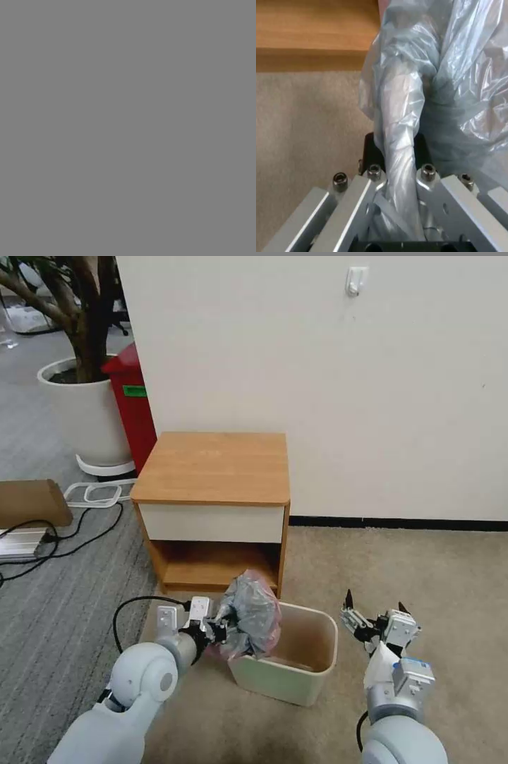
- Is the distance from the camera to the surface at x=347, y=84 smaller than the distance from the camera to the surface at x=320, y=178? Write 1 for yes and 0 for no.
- 0
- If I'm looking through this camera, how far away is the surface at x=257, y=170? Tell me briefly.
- Close to 27.5 centimetres.
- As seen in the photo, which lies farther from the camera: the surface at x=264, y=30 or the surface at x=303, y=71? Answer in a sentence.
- The surface at x=303, y=71 is the more distant one.
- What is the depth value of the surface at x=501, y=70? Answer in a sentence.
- It's about 13.7 centimetres away.
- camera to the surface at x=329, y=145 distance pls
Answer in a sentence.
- It's about 32.4 centimetres away.
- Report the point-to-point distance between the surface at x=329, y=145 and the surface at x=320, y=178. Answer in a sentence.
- The distance is about 4.9 centimetres.
